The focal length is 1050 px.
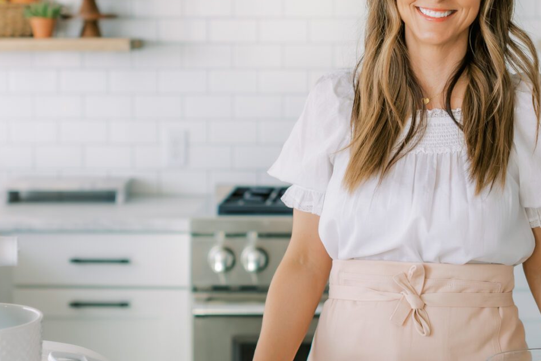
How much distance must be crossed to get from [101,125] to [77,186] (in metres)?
0.34

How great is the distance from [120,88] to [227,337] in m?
1.19

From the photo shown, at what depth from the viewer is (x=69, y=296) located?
11.7 feet

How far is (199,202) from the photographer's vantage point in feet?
12.9

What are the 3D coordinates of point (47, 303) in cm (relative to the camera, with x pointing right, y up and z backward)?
(-75, -41, -355)

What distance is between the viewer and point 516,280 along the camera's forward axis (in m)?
3.51

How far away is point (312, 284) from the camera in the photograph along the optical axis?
7.20ft

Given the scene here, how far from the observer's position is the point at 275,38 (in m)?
4.08

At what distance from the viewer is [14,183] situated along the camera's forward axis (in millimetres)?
3942

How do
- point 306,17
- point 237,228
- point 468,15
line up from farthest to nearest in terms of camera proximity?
point 306,17 > point 237,228 > point 468,15

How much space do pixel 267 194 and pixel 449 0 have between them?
1816mm

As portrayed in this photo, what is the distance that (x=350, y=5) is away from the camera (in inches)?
159

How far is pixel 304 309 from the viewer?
2130mm

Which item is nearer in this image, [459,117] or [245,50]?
[459,117]

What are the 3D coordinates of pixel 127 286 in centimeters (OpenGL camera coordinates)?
(-48, -35, -354)

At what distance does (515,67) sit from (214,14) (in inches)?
83.0

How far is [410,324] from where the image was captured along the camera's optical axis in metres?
2.06

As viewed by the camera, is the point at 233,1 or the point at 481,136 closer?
the point at 481,136

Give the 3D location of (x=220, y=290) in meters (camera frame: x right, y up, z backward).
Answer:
(-0.16, -0.36, -3.49)

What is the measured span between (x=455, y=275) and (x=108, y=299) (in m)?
1.75

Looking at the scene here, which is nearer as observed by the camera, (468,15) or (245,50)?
(468,15)

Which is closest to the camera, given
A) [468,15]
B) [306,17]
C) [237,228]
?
[468,15]

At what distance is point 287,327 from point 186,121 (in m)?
2.16
